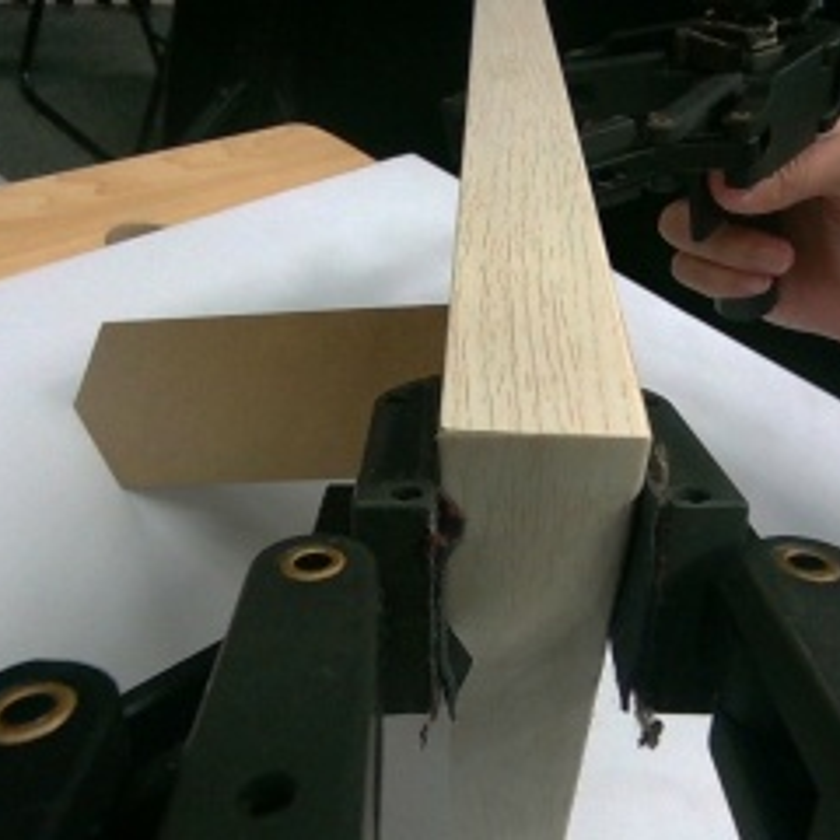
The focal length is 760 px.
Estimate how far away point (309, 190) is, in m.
0.51
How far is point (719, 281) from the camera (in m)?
0.30
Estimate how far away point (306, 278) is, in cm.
42.8
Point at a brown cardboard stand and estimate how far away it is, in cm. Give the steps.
Position in the image: (243, 397)
Edges: (258, 317), (266, 481)
Size in the image = sqrt((266 - 258)**2 + (481 - 317)**2) = 164 px
Real size ~ 5.6 cm
Distance = focal length * real size / size in the image = 760 * 5.6 / 164 = 26.0 cm
